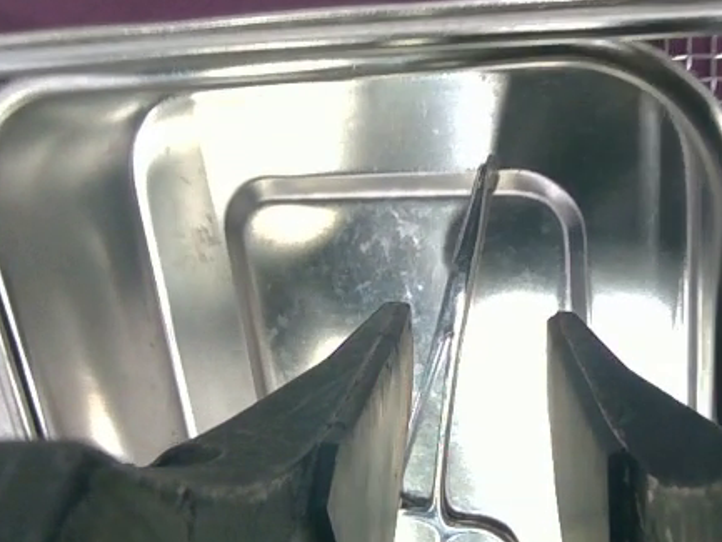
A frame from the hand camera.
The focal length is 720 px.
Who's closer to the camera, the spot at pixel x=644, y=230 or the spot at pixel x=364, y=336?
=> the spot at pixel x=364, y=336
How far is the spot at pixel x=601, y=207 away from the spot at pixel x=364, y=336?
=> It comes to 6.9 cm.
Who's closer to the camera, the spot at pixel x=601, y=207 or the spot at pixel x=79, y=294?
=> It's the spot at pixel x=601, y=207.
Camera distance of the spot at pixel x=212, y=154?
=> Roughly 19.5 cm.
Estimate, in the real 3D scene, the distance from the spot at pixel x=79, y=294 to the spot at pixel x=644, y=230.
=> 13.8 cm
